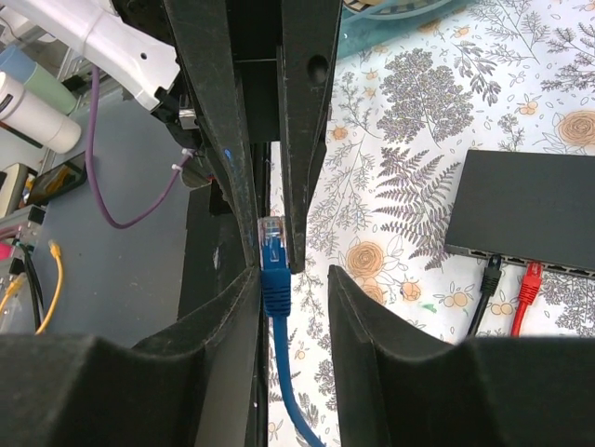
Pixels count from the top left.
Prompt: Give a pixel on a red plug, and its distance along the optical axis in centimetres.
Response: (529, 280), 29.2 centimetres

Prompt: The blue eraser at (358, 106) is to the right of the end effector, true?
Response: No blue eraser in this image

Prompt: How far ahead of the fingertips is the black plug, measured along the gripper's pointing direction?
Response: About 8.8 centimetres

